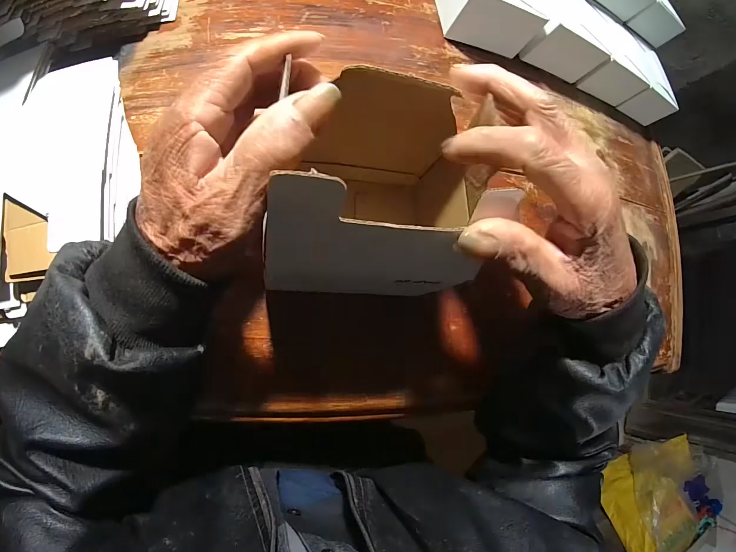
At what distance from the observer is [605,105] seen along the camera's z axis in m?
0.40

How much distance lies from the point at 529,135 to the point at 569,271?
6.5 cm

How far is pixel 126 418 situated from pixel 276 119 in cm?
15.7

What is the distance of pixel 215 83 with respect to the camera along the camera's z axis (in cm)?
12.0

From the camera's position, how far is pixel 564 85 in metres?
0.38

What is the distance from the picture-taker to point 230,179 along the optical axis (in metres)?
0.12

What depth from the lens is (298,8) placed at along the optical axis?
291 millimetres

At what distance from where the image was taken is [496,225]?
14.3 cm

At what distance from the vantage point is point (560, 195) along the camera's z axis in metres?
0.14

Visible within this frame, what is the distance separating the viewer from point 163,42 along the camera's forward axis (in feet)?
0.83

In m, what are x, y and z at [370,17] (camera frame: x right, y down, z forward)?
(0.014, -0.271, 0.312)

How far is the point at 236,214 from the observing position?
12.3 centimetres

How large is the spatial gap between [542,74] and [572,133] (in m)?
0.31

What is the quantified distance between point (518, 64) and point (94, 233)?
46.1 centimetres

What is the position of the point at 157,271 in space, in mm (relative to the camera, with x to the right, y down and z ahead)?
(-84, -2, 128)

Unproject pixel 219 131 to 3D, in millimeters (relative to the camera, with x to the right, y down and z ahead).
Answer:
(-57, -59, 129)

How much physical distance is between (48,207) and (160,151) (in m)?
0.15
